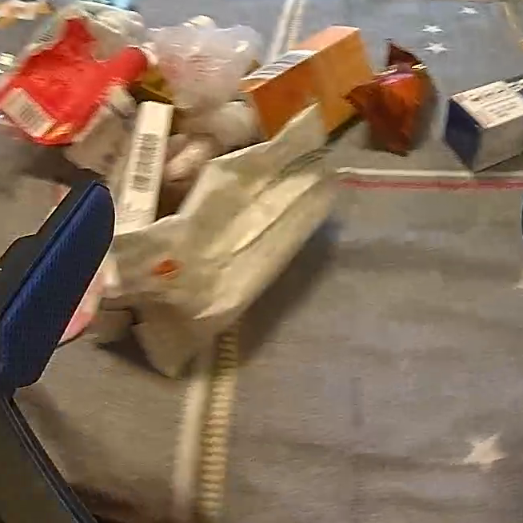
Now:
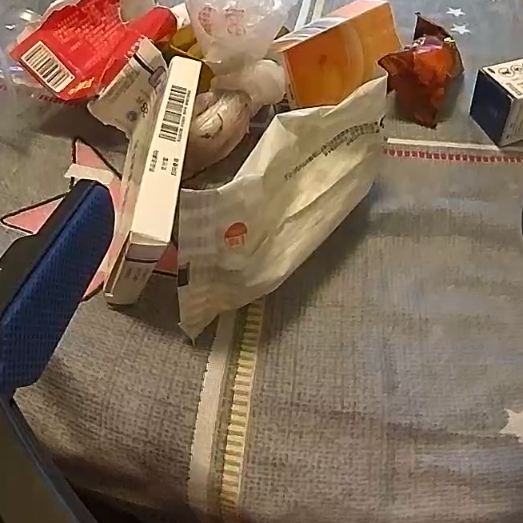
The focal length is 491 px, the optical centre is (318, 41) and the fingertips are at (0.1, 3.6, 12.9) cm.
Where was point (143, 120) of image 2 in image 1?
[119, 164]
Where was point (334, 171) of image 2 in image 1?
[281, 205]
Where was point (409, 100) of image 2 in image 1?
[381, 130]
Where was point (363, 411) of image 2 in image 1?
[331, 442]
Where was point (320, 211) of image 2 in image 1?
[268, 245]
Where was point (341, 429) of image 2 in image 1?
[311, 458]
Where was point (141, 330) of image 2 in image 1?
[122, 368]
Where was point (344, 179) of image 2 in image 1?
[289, 212]
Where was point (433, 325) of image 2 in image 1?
[401, 357]
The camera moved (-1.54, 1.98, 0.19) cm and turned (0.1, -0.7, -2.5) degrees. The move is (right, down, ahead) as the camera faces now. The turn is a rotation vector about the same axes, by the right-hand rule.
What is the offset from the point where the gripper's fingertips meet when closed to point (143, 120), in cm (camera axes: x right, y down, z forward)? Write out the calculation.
Match in image 1: (119, 164)
Lens distortion: too large to triangulate
Estimated depth ≈ 22.7 cm
Right of the camera ≈ -8.5 cm
Down from the camera ≈ 3.9 cm
Offset = (right, down, depth) - fingertips = (-8.5, 3.9, 22.7) - (0.1, 3.6, 12.9) = (-8.6, 0.3, 9.8) cm
Is that point where the fingertips would close? no
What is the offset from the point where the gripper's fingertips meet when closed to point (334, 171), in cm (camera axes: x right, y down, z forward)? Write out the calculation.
Match in image 1: (281, 205)
Lens distortion: too large to triangulate
Estimated depth ≈ 19.6 cm
Right of the camera = (x - centre x) · depth / focal length = (334 - 318) · 19.6 / 491 = 0.6 cm
Down from the camera = (y - centre y) · depth / focal length = (171 - 41) · 19.6 / 491 = 5.2 cm
Offset = (right, down, depth) - fingertips = (0.6, 5.2, 19.6) - (0.1, 3.6, 12.9) = (0.5, 1.6, 6.7) cm
Is that point where the fingertips would close? no
